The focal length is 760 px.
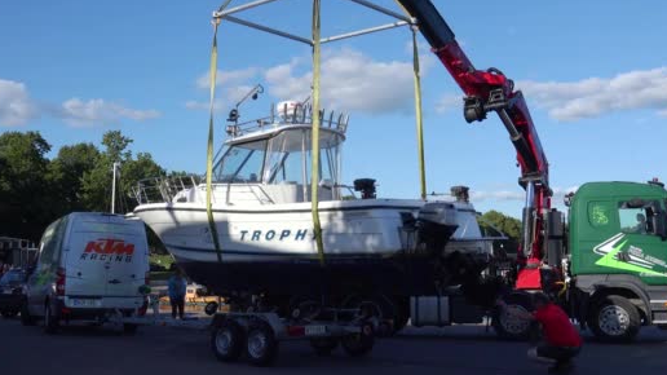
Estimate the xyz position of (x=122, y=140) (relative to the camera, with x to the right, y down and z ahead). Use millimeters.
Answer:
(-16601, -3705, 59860)

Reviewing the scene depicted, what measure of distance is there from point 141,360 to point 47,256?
6.37 meters

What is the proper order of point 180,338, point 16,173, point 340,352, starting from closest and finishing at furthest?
point 340,352
point 180,338
point 16,173

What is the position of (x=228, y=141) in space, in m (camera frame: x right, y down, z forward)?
(-2.17, -0.95, 15.71)

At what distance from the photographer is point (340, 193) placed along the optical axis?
15766 millimetres

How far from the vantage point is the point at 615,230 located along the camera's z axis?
1466 cm

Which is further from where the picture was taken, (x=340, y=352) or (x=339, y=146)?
(x=339, y=146)

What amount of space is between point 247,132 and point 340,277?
394cm

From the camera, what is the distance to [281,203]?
14.4 meters

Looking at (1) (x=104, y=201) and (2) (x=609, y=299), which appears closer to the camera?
(2) (x=609, y=299)

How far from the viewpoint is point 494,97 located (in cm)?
1708

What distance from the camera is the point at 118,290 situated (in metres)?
16.2

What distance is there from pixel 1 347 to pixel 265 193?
5.46 m

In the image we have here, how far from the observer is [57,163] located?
60.4 meters

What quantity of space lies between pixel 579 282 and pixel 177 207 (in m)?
7.90

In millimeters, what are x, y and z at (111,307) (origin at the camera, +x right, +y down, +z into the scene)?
(-4685, 2527, 16069)

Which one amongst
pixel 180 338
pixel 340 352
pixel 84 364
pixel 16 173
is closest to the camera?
pixel 84 364

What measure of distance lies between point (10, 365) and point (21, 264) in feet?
117

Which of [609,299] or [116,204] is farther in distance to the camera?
[116,204]

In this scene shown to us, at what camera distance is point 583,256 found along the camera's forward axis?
584 inches

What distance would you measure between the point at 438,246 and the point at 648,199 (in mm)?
4350

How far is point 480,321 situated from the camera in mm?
15039

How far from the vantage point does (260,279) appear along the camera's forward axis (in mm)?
13761
